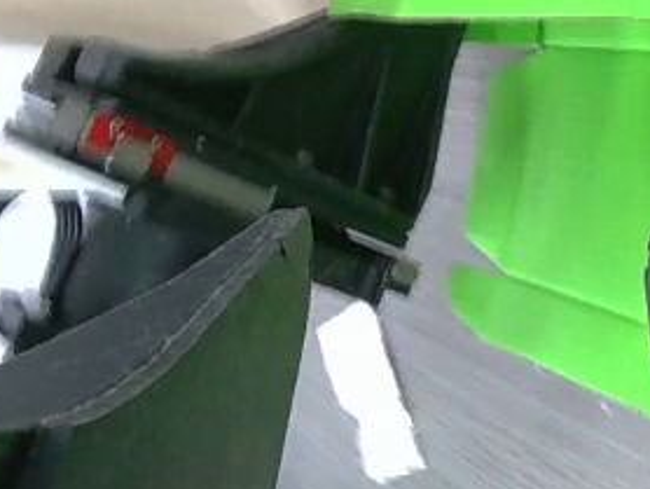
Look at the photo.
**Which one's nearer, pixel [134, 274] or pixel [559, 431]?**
pixel [134, 274]

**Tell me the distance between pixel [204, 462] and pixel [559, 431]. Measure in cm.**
25.1cm

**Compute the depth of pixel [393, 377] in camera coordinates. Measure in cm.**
43.3cm

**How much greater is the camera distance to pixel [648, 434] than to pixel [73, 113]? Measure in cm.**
7.7cm

